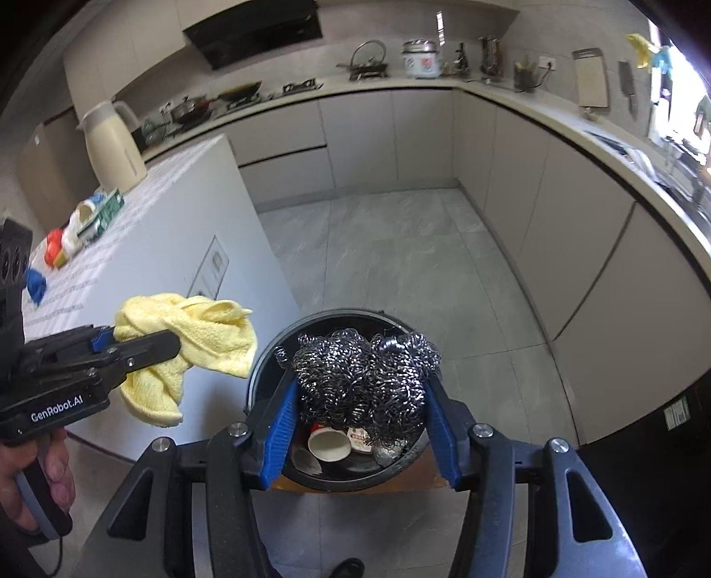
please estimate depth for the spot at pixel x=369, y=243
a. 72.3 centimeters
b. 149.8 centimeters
b
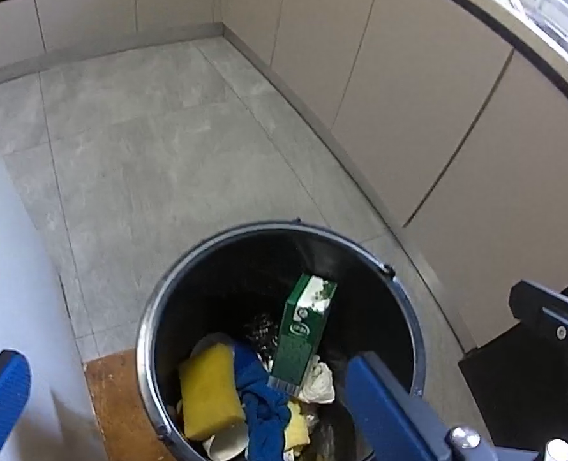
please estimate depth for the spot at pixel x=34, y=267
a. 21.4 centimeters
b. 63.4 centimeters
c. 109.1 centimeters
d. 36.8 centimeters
b
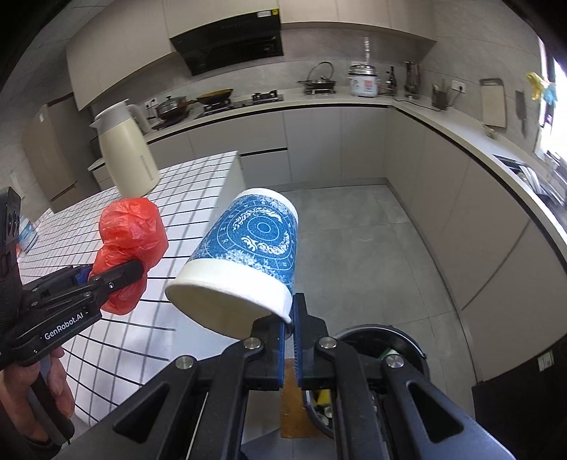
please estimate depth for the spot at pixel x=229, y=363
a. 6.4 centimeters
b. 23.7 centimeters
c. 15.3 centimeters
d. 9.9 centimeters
a
